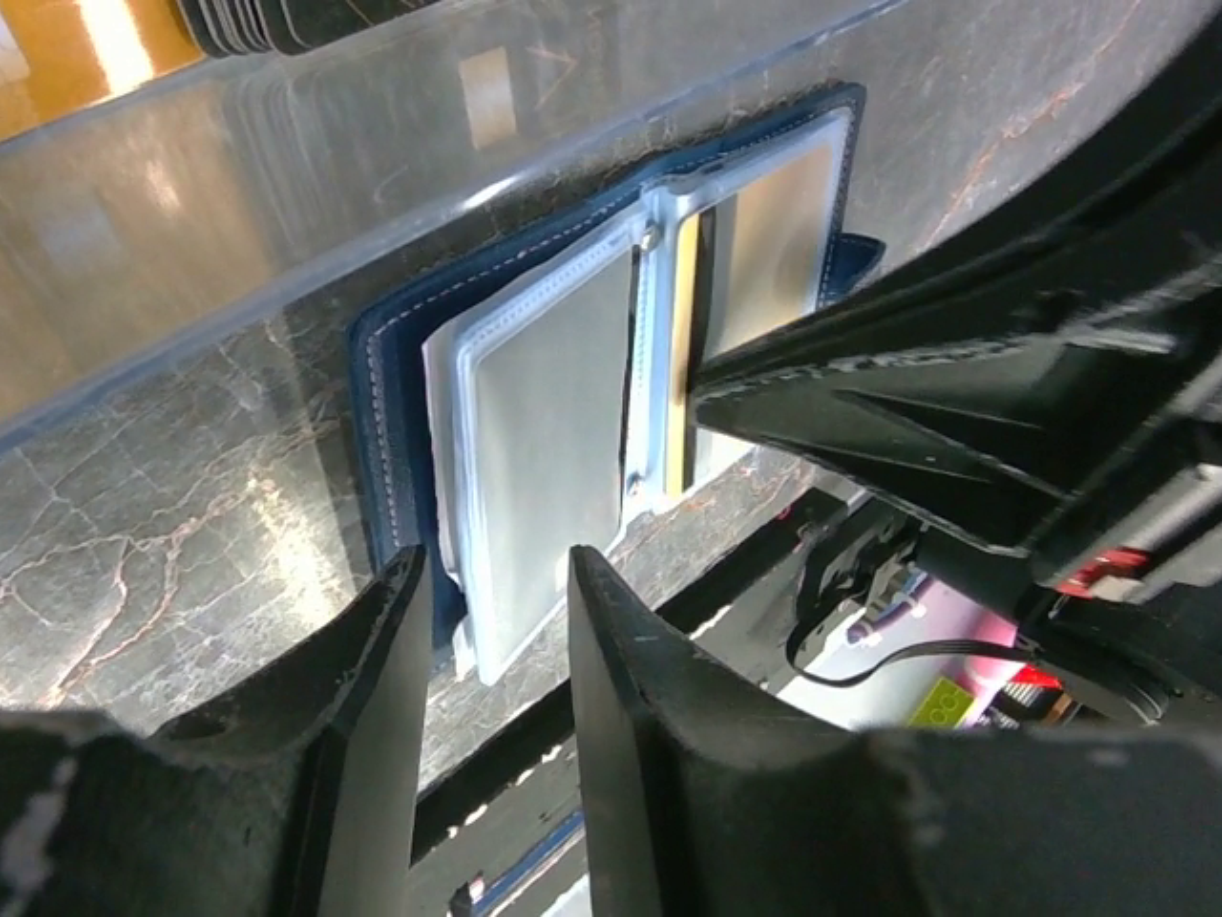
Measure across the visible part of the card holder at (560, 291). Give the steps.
Actual size ≈ 15.5 cm
Edges: (372, 553), (827, 92)
Apparent size = √((827 − 372)² + (553 − 92)²) = 648 px
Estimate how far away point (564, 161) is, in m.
0.16
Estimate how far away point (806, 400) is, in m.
0.18
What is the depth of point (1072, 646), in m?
0.34
